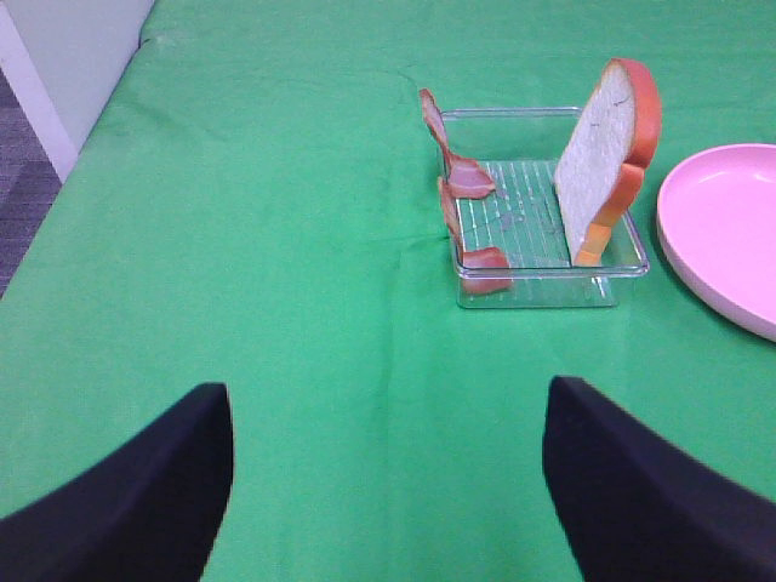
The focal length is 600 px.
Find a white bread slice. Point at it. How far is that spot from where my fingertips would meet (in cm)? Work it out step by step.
Where the fingertips would meet: pixel (385, 421), depth ≈ 12.1 cm
White bread slice: pixel (612, 144), depth ≈ 42.0 cm
Forward = object depth − fingertip depth = 42.0 − 12.1 = 29.9 cm
Right of the fingertips ≈ 15.8 cm
Down from the fingertips ≈ -11.5 cm
Total distance = √(forward² + right² + down²) = √(29.9² + 15.8² + (-11.5)²) = 35.7 cm
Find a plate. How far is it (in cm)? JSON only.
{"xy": [718, 197], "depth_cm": 51.3}
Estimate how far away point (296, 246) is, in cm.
48.6
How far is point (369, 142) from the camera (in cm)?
57.6
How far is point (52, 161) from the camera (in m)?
0.558
